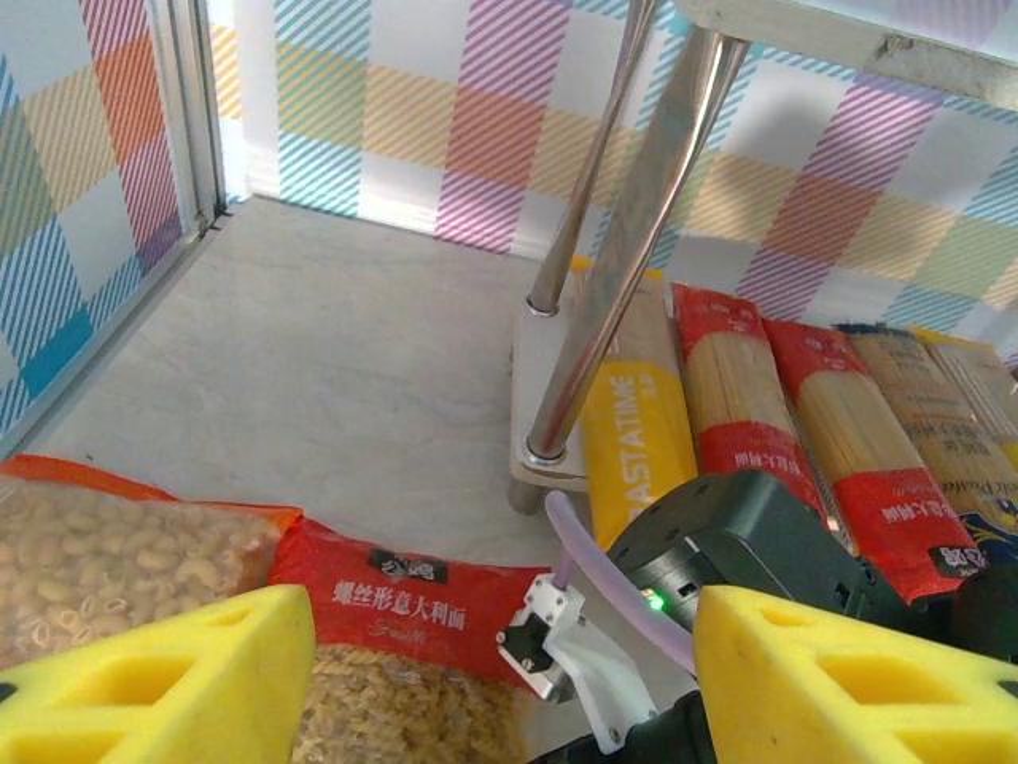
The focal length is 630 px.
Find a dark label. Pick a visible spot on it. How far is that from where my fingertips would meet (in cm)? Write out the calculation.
Where the fingertips would meet: at (505, 620), depth ≈ 9.3 cm
Dark label: at (425, 569), depth ≈ 37.2 cm
Ahead = object depth − fingertip depth = 37.2 − 9.3 = 27.9 cm
Right of the fingertips ≈ -4.5 cm
Down from the fingertips ≈ 7.5 cm
Distance = √(ahead² + right² + down²) = √(27.9² + (-4.5)² + 7.5²) = 29.2 cm
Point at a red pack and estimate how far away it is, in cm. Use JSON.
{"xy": [411, 605], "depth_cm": 34.5}
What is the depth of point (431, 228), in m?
0.69
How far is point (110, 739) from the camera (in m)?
0.06
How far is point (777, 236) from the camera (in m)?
0.67
